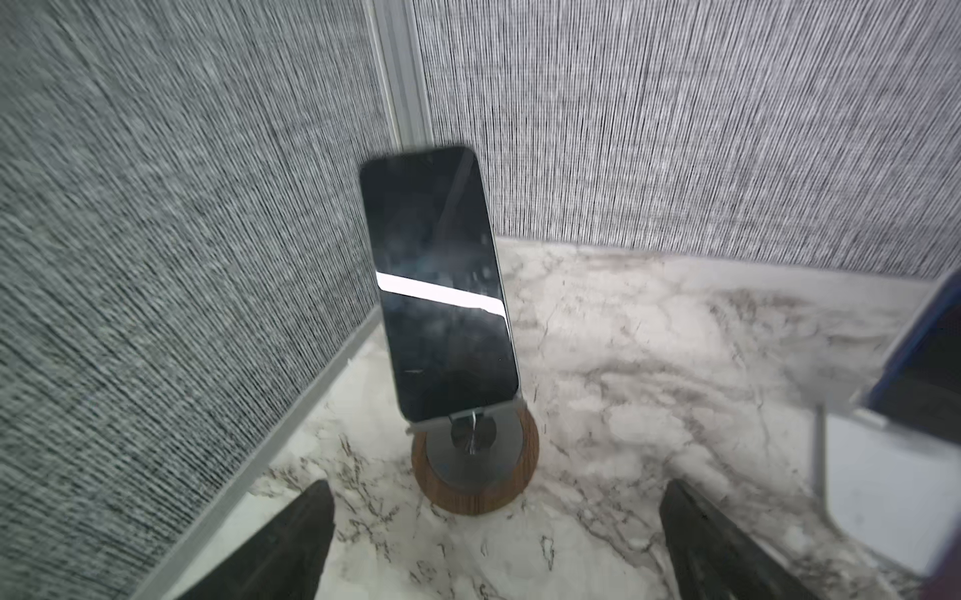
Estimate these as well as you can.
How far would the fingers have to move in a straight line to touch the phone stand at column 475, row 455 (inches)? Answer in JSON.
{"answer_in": 5.9}

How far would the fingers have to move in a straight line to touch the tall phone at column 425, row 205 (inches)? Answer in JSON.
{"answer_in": 6.0}

